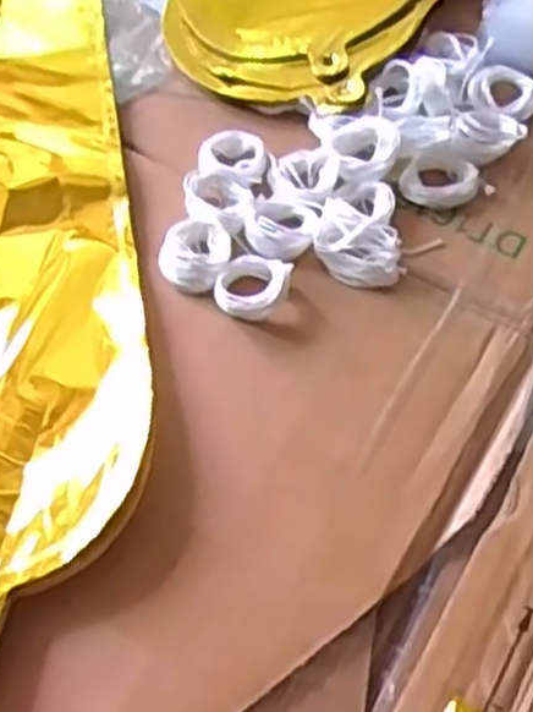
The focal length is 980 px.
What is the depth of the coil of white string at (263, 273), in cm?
37.2
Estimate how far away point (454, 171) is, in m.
0.389
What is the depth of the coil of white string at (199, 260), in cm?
38.4
